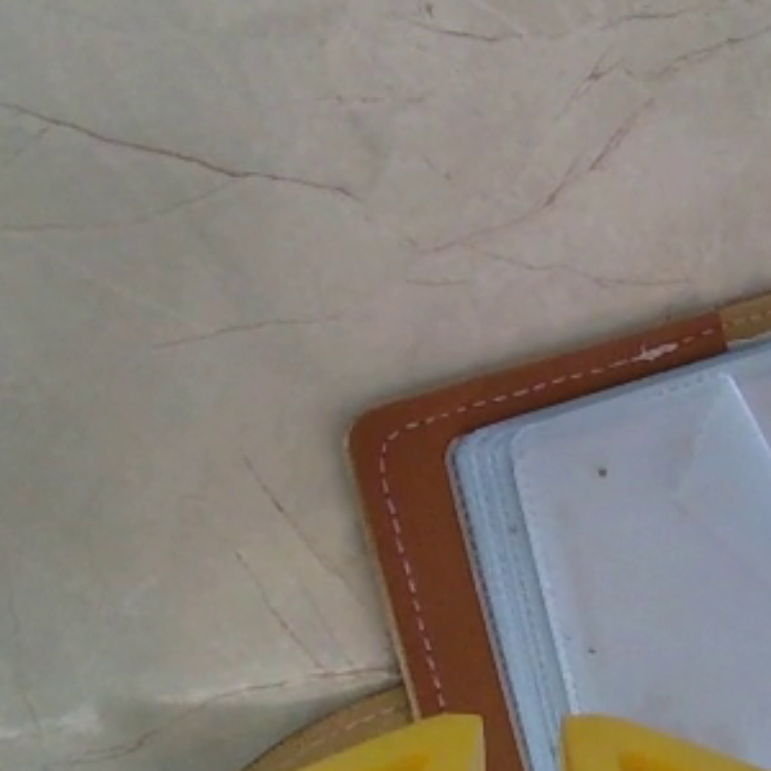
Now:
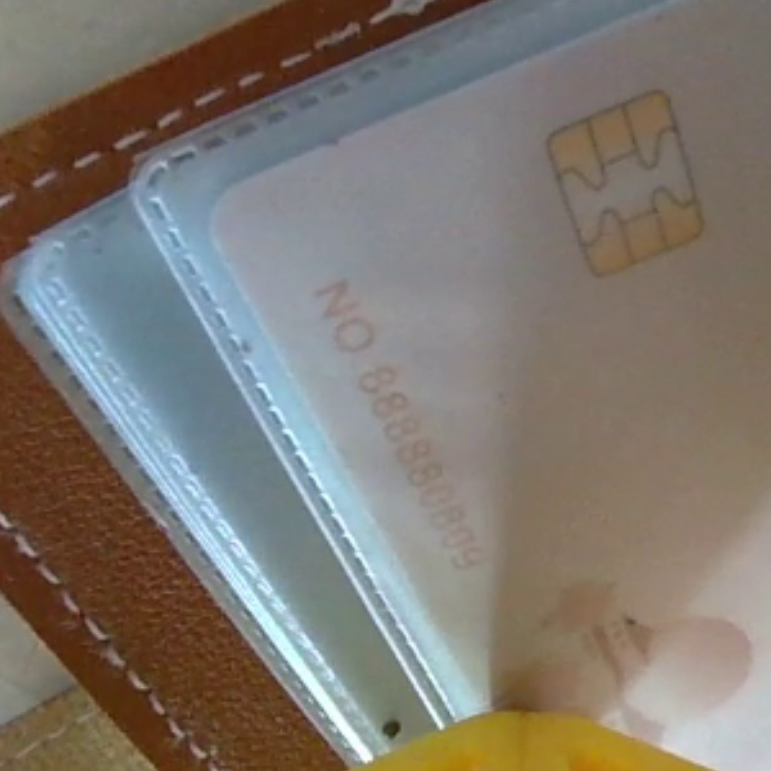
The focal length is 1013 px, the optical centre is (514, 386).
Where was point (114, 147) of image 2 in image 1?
[512, 395]
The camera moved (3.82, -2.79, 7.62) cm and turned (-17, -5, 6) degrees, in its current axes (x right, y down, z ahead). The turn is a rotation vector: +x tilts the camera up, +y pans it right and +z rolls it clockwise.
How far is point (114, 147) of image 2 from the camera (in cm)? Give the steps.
In image 1: (512, 395)
Lens distortion: small
Without the rotation = (512, 395) rotated by (17, 5, -6) degrees = (588, 81)
Disparity in x = 588 - 114 = 474 px
Pixels from centre = 588 - 514 = 74 px
Depth = (focal length · move right - pixels from centre · move ahead) / disparity = (1013 · 3.82 - 74 · 7.62) / 474 = (3869.66 - 563.88) / 474 = 3305.78 / 474 = 7.0 cm
